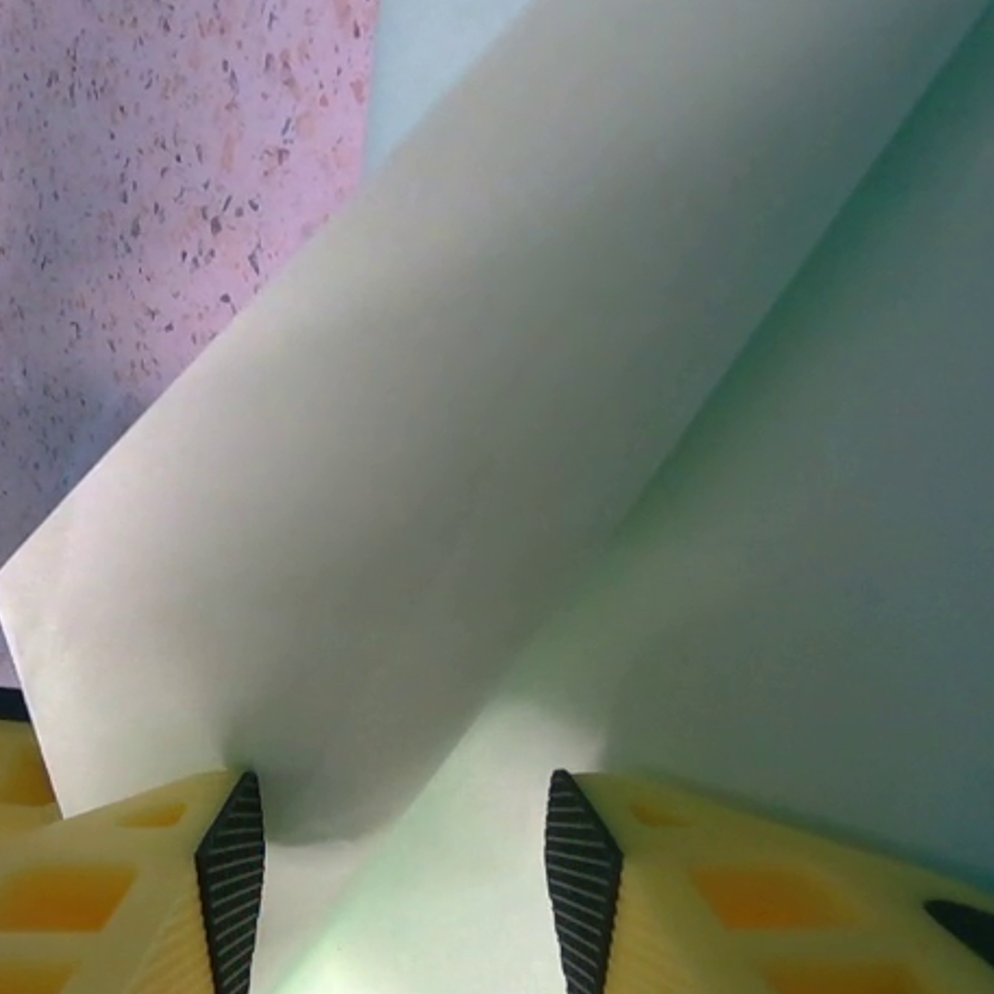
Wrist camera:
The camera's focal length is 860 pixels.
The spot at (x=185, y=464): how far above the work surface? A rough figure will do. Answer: 3 cm
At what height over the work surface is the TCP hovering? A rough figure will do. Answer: 2 cm
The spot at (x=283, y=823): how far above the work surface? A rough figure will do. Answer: 2 cm
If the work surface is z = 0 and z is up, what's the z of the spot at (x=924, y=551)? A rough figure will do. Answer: 0 cm
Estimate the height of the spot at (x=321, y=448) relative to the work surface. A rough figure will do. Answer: 2 cm
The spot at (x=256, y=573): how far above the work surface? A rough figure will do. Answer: 3 cm
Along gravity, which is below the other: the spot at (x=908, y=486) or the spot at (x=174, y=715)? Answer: the spot at (x=908, y=486)
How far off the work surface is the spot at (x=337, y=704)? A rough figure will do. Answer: 2 cm
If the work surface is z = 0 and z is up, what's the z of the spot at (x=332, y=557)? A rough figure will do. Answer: 2 cm
